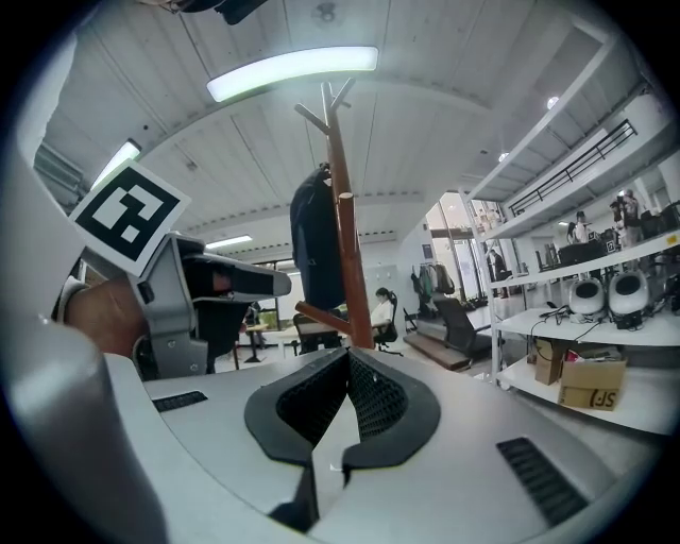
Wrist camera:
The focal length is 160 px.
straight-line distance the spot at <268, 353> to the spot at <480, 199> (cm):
464
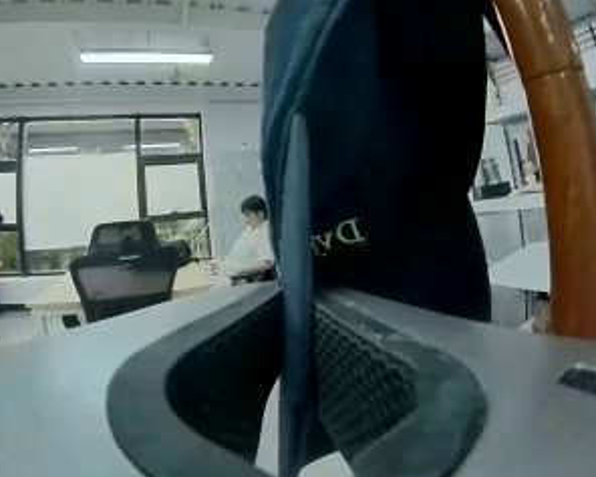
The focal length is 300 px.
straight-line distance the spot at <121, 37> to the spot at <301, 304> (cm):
327
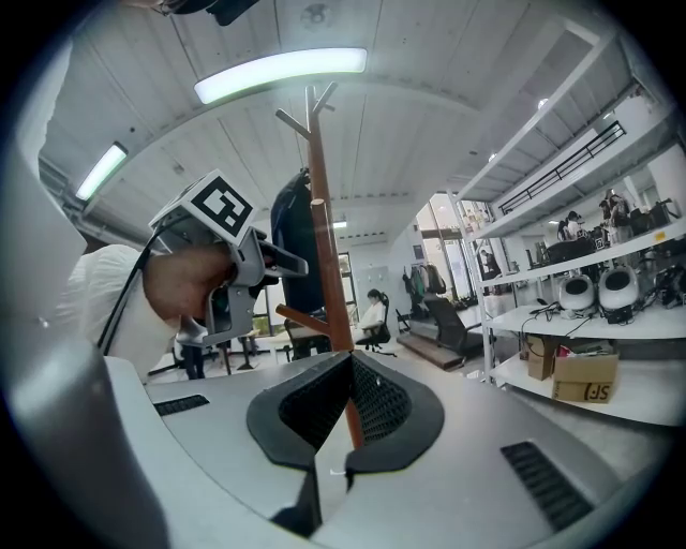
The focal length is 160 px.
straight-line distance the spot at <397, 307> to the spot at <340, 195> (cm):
297
